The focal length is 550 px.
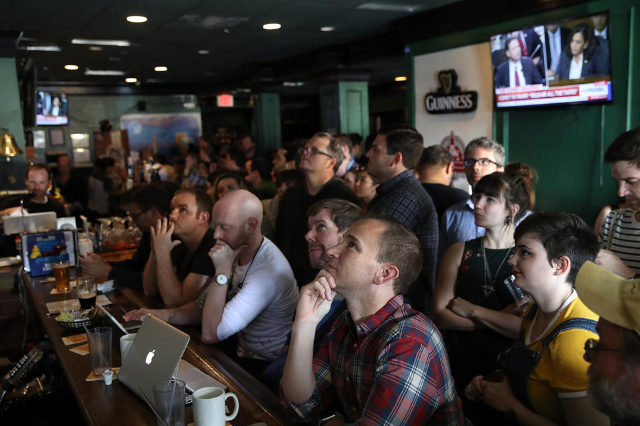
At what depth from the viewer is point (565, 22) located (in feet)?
15.3

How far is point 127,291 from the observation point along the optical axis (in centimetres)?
339

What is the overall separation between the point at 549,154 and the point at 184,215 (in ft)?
12.0

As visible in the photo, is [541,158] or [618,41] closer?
[618,41]

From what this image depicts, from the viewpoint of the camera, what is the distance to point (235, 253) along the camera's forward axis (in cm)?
261

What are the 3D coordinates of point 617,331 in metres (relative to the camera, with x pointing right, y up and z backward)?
(0.57, -0.23, -1.05)

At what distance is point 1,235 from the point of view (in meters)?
4.89

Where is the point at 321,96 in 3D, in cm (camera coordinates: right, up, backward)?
(3, 204, -955)

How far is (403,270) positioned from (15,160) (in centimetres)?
638

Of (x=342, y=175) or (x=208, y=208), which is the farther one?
(x=342, y=175)

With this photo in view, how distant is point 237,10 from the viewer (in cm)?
570

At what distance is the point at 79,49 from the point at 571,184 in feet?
22.1

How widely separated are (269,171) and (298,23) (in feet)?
6.09

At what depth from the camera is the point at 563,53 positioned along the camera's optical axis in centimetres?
473

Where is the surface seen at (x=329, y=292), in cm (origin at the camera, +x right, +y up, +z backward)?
(3, -24, -167)

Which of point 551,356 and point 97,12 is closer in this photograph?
point 551,356

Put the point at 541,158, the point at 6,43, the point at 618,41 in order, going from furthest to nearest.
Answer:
1. the point at 6,43
2. the point at 541,158
3. the point at 618,41

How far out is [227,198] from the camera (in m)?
2.75

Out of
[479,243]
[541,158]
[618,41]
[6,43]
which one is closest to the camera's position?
[479,243]

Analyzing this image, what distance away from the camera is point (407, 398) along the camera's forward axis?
144cm

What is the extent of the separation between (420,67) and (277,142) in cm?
547

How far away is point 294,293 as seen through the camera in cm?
265

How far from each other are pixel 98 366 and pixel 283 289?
0.87m
